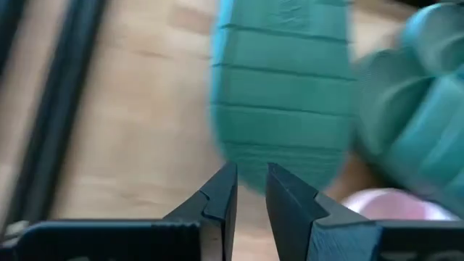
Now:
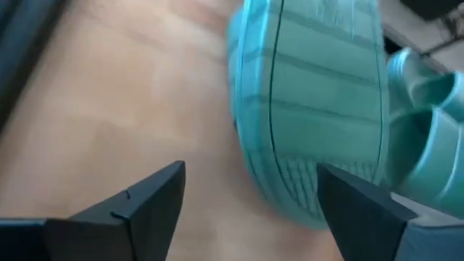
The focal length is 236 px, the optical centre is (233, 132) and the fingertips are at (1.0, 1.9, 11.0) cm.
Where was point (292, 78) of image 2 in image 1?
[248, 82]
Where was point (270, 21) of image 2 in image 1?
[226, 38]
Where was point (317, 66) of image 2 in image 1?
[272, 69]
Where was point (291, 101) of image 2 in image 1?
[246, 103]
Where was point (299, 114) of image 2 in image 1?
[256, 109]
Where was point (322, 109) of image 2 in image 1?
[278, 106]
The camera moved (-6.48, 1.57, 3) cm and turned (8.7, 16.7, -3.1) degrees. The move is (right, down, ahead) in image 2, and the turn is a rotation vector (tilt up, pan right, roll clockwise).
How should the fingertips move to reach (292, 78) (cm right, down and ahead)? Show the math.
In image 1: (248, 82)
Lens distortion: small
Without the rotation = (248, 82) rotated by (-8.7, -16.7, 3.1) degrees = (180, 117)
Disparity in x = 180 - 292 = -112 px
Pixels from centre = 180 - 233 = -53 px
Depth = (focal length · move right - pixels from centre · move ahead) / disparity = (236 · (-6.48) - (-53) · 3) / (-112) = (-1529.28 - (-159)) / (-112) = -1370.28 / (-112) = 12.2 cm
Right of the camera = (x - centre x) · depth / focal length = (292 - 233) · 12.2 / 236 = 3.0 cm
Down from the camera = (y - centre y) · depth / focal length = (78 - 132) · 12.2 / 236 = -2.8 cm
Offset = (right, down, depth) - fingertips = (3.0, -2.8, 12.2) - (1.0, 1.9, 11.0) = (2.0, -4.7, 1.2) cm
Between the fingers? no
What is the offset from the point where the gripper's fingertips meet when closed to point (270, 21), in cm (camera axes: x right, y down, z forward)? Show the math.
In image 1: (226, 38)
Lens distortion: small
Without the rotation = (226, 38) rotated by (-8.7, -16.7, 3.1) degrees = (161, 72)
Disparity in x = 161 - 270 = -109 px
Pixels from centre = 161 - 233 = -72 px
Depth = (focal length · move right - pixels from centre · move ahead) / disparity = (236 · (-6.48) - (-72) · 3) / (-109) = (-1529.28 - (-216)) / (-109) = -1313.28 / (-109) = 12.0 cm
Right of the camera = (x - centre x) · depth / focal length = (270 - 233) · 12.0 / 236 = 1.9 cm
Down from the camera = (y - centre y) · depth / focal length = (21 - 132) · 12.0 / 236 = -5.6 cm
Offset = (right, down, depth) - fingertips = (1.9, -5.6, 12.0) - (1.0, 1.9, 11.0) = (0.9, -7.5, 1.0) cm
Between the fingers? no
